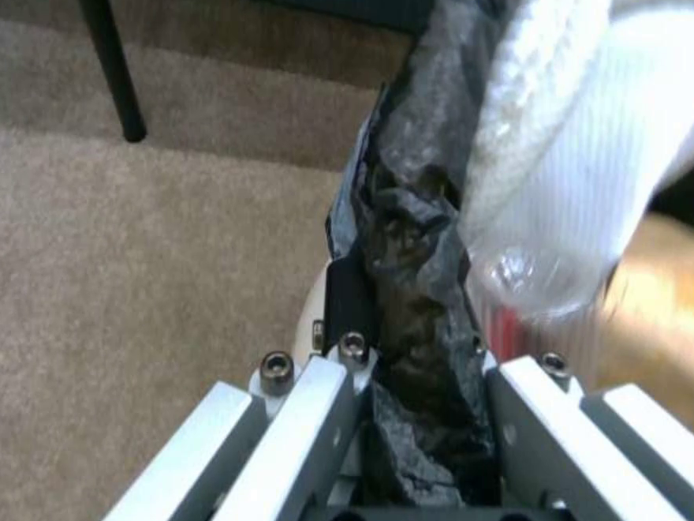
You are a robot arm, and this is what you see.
How far from the camera would you say the point at (141, 301) is? Report lengths in centimetres. A rough figure will do. Just the number.
40

Okay, the point at (360, 358) versus the point at (274, 444): which one's closer to the camera?
point at (274, 444)

Work out how far the point at (177, 170) is from the camera's viewpoint. Report lengths in centimetres. A rough figure will do. Just the number.
46

Tell me how far into the scene the point at (57, 399) sits, measured from the camera. Report lengths in centimetres. A rough figure will do. Just the number.
35

Say the depth of the point at (310, 428). Report lengths in centimetres. A rough figure will do. Just the number.
7

I'd like to know the distance between the point at (141, 301) and the point at (57, 399). Report lengths in centimetres. A rough figure will do. Just the number.
9

What's the distance to the point at (203, 271) from the camera position? Report lengths in centimetres. A rough figure will do. Just the number.
42

